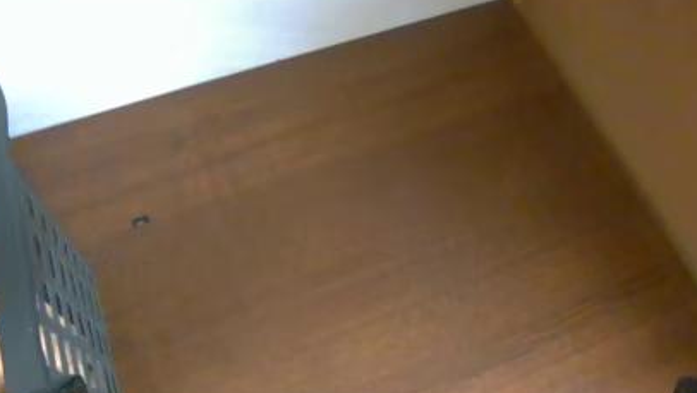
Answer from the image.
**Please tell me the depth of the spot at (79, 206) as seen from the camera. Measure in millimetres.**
594 mm

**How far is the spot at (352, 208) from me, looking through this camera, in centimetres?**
60.4 cm

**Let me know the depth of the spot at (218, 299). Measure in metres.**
0.558 m

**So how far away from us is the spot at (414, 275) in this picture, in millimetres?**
574 mm

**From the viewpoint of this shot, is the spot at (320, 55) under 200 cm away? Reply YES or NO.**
YES

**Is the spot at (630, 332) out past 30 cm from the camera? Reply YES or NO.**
YES

